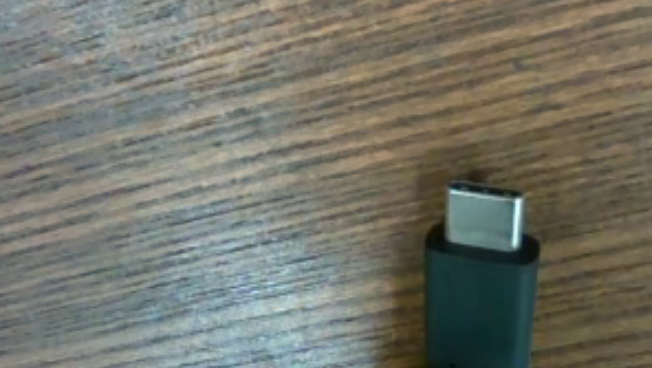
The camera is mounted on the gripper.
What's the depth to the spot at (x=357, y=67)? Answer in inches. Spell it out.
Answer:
Three inches
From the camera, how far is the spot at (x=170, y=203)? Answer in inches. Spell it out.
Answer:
Three inches
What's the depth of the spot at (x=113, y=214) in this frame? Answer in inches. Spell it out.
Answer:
Three inches
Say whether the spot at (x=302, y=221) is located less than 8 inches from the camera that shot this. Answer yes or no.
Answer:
Yes
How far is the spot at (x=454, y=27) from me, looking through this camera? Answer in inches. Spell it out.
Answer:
Three inches
